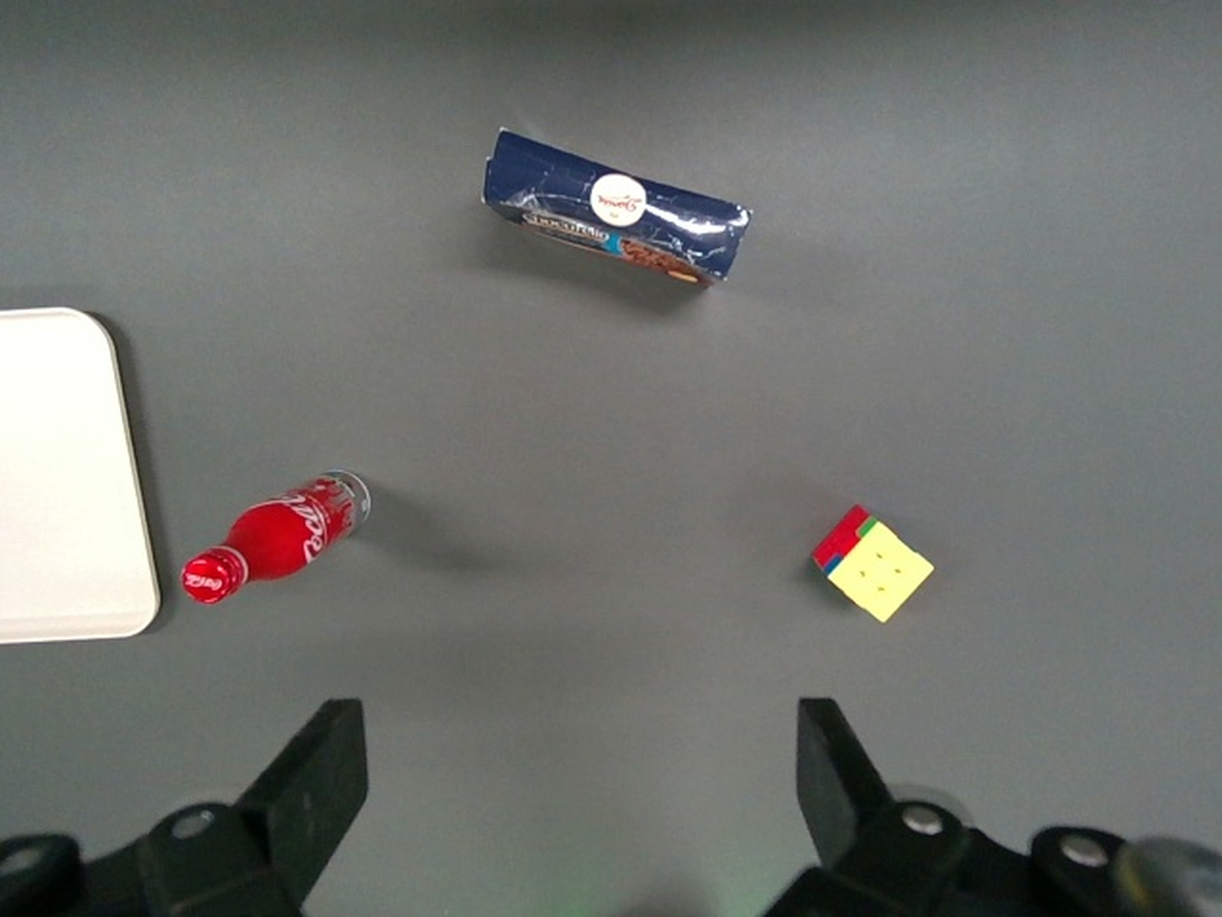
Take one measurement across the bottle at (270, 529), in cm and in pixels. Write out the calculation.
Physical span ≈ 5.0 cm
Edges: (258, 504), (292, 572)
Span in pixels = √((292 − 258)² + (572 − 504)²) = 76 px
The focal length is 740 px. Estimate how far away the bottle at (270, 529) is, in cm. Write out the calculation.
Distance from the camera = focal length × physical span / span in pixels = 740 × 5.0 / 76 = 48.7 cm
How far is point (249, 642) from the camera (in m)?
0.614
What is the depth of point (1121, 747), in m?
0.621
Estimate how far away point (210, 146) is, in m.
0.543
